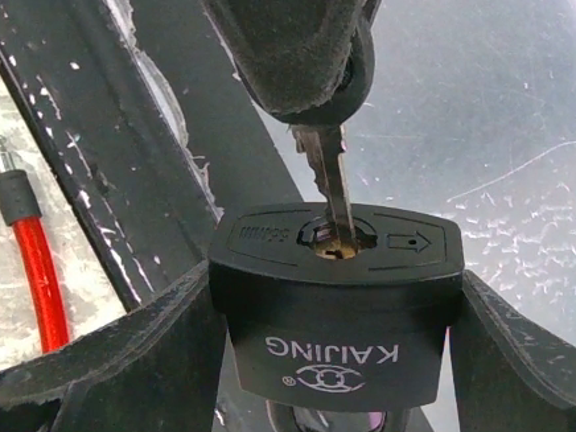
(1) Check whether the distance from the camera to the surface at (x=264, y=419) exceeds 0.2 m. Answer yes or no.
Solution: yes
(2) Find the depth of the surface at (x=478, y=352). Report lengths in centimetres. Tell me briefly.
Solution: The depth of the surface at (x=478, y=352) is 10.0 cm.
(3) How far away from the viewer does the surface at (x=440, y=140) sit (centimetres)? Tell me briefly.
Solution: In this image, the depth of the surface at (x=440, y=140) is roughly 42.2 cm.
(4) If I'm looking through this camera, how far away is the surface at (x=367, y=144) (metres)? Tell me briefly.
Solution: The surface at (x=367, y=144) appears at a camera distance of 0.397 m.
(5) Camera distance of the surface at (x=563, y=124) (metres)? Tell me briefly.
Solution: The estimated depth of the surface at (x=563, y=124) from the camera is 0.477 m.
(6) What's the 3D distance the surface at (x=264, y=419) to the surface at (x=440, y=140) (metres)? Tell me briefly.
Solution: Measured point to point, the surface at (x=264, y=419) and the surface at (x=440, y=140) are 0.233 m apart.
